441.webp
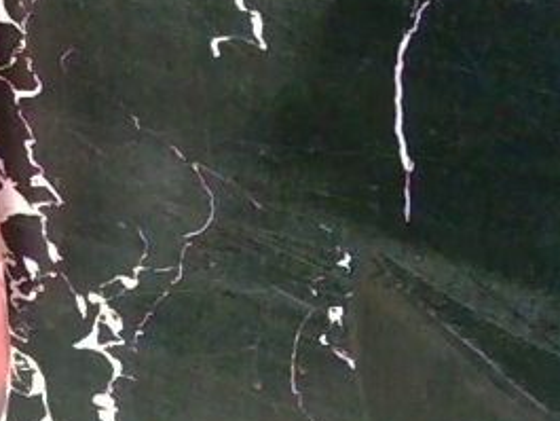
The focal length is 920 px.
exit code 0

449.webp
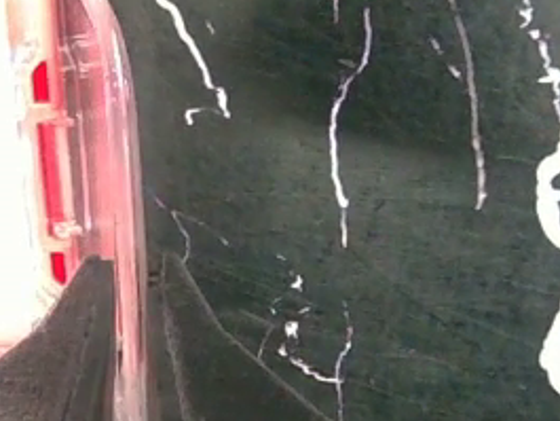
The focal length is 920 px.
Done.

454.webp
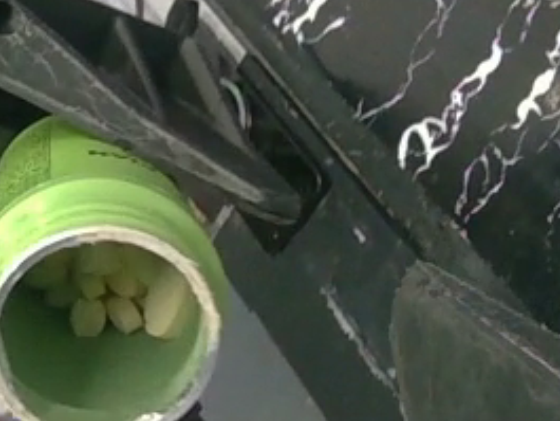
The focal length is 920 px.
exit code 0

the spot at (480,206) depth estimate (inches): 20.4
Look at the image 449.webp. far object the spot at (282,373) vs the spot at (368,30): spot at (282,373)
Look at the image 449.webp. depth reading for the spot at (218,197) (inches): 8.2
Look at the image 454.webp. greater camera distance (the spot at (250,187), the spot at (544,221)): spot at (544,221)
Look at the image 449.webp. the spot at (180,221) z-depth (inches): 8.4
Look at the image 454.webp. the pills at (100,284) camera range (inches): 7.6
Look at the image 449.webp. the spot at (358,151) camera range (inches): 7.7
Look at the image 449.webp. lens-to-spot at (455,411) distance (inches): 8.9
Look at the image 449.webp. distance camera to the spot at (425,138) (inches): 7.5
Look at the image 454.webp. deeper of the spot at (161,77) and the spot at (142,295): spot at (161,77)
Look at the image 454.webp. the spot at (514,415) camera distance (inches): 4.2
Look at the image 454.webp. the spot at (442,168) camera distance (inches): 21.1
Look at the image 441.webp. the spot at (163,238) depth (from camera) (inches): 7.3
